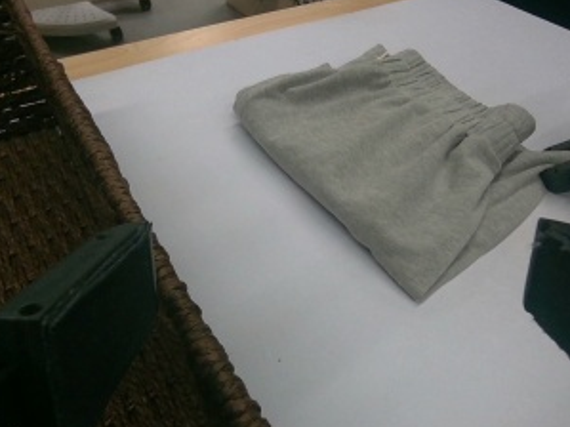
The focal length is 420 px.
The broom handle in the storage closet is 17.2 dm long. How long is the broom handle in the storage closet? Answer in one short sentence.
The broom handle is 17.2 dm long.
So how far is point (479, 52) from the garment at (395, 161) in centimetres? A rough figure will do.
26
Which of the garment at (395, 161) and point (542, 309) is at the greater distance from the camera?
garment at (395, 161)
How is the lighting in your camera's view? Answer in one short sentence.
The lighting is rather dim, with soft shadows.
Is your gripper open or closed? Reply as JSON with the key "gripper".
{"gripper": "open"}
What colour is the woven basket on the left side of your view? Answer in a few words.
Dark brown
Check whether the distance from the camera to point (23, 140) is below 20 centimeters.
nope
